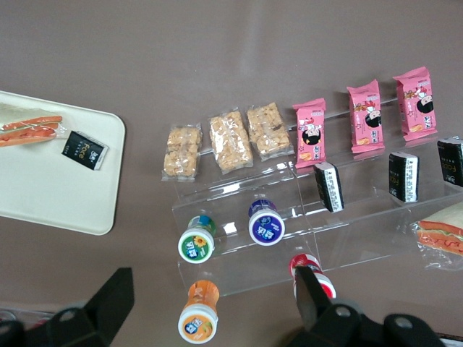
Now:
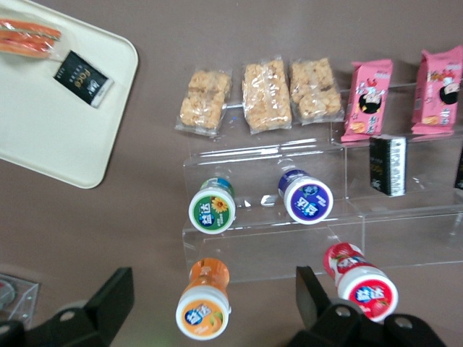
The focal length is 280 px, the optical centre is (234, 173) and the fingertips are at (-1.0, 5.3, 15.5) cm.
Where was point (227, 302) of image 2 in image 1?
[214, 314]
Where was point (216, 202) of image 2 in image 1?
[197, 239]
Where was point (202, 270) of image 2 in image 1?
[196, 291]
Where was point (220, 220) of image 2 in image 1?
[202, 252]
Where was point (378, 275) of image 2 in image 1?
[323, 280]
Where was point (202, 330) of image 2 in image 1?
[199, 337]
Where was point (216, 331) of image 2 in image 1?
[209, 336]
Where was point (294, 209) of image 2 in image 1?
[256, 235]
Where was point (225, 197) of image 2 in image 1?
[203, 235]
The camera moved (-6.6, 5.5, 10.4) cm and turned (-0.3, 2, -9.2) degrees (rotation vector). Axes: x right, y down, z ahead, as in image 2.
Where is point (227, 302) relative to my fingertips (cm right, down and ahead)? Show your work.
Same point in image 1: (214, 314)
Lens distortion: small
With the camera's turn undone = (214, 314) rotated by (0.3, -2, 9.2) degrees = (182, 307)
Parallax in x = 182 - 227 = -45 px
Pixels from centre = 182 - 234 = -52 px
Depth = (focal length * move right - pixels from centre * move ahead) / parallax = (280 * (-6.6) - (-52) * 10.4) / (-45) = (-1848 - (-540.8)) / (-45) = -1307.2 / (-45) = 29.0 cm
Right of the camera = (x - centre x) * depth / focal length = (227 - 234) * 29.0 / 280 = -0.7 cm
Down from the camera = (y - centre y) * depth / focal length = (302 - 173) * 29.0 / 280 = 13.4 cm
From the fingertips = (right, down, depth) - fingertips = (-0.7, 13.4, 29.0) - (-1.0, 5.3, 15.5) = (0.3, 8.1, 13.5) cm
Between the fingers? no
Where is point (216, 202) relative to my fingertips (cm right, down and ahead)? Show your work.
Same point in image 1: (197, 239)
Lens distortion: small
With the camera's turn undone = (197, 239) rotated by (0.3, -2, 9.2) degrees = (177, 230)
Parallax in x = 177 - 216 = -39 px
Pixels from centre = 177 - 234 = -57 px
Depth = (focal length * move right - pixels from centre * move ahead) / parallax = (280 * (-6.6) - (-57) * 10.4) / (-39) = (-1848 - (-592.8)) / (-39) = -1255.2 / (-39) = 32.2 cm
Right of the camera = (x - centre x) * depth / focal length = (216 - 234) * 32.2 / 280 = -2.1 cm
Down from the camera = (y - centre y) * depth / focal length = (202 - 173) * 32.2 / 280 = 3.3 cm
From the fingertips = (right, down, depth) - fingertips = (-2.1, 3.3, 32.2) - (-1.0, 5.3, 15.5) = (-1.1, -2.0, 16.7) cm
Between the fingers? no
